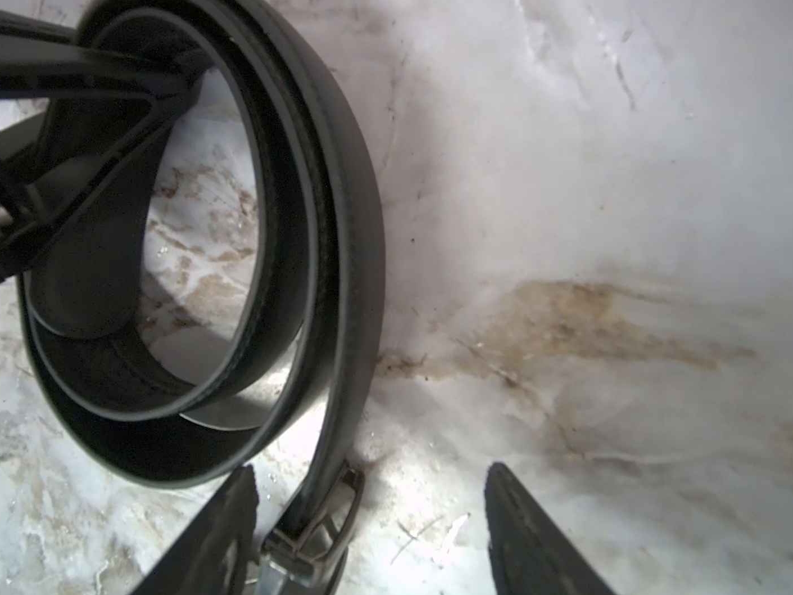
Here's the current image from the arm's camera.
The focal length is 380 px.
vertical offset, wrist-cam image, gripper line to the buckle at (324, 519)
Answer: down 2.9 cm
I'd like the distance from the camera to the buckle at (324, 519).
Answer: roughly 11.8 cm
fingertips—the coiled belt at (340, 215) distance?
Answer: roughly 6.5 cm
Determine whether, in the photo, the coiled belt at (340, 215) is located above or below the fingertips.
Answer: above
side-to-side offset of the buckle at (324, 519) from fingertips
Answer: left 1.5 cm
